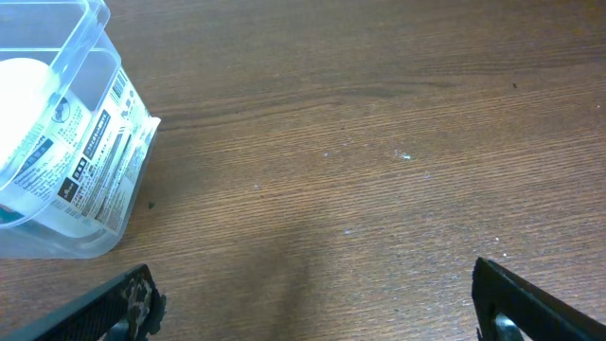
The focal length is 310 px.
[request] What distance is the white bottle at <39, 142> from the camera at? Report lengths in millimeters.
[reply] It's roughly 136mm from the lens.
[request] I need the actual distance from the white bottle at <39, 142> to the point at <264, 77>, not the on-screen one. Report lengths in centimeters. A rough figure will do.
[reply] About 18cm, straight-line.
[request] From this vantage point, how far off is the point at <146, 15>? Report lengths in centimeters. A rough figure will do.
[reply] Maybe 33cm.
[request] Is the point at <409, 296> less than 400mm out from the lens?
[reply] yes
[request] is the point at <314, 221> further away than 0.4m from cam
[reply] no
